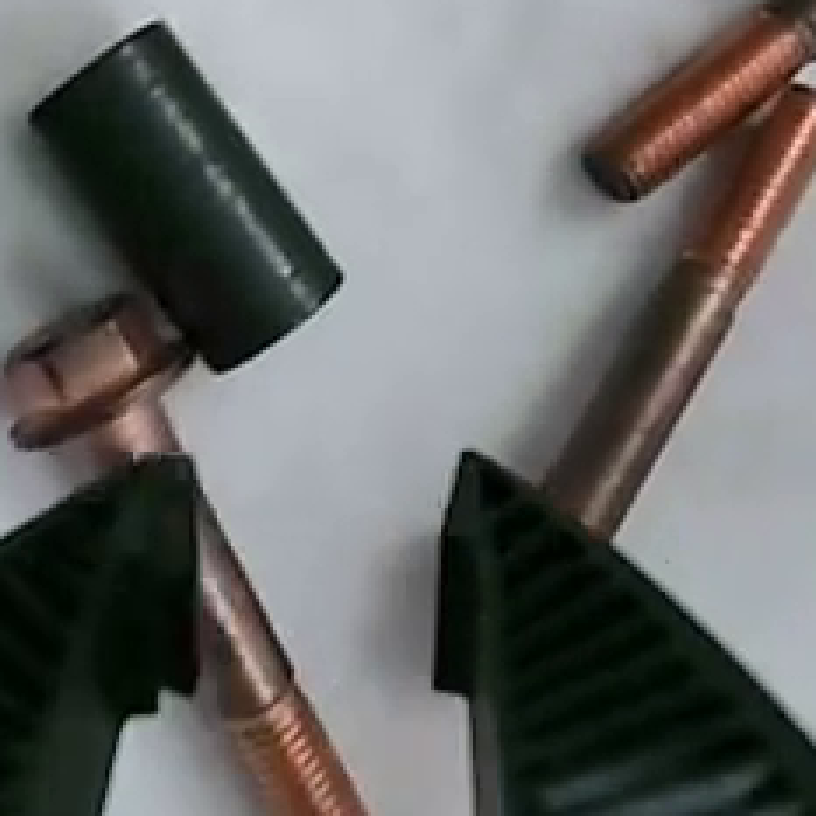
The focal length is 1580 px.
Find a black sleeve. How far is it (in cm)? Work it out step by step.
Position in the image: (183, 190)
Edge pixels: (88, 63), (282, 333)
Size in pixels = sqrt((282 - 88)^2 + (333 - 63)^2) = 332 px
Actual size ≈ 3.4 cm
Depth = focal length * actual size / size in pixels = 1580 * 3.4 / 332 = 16.2 cm
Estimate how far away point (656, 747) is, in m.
0.096
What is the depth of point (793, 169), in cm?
18.8
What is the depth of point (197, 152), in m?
0.163
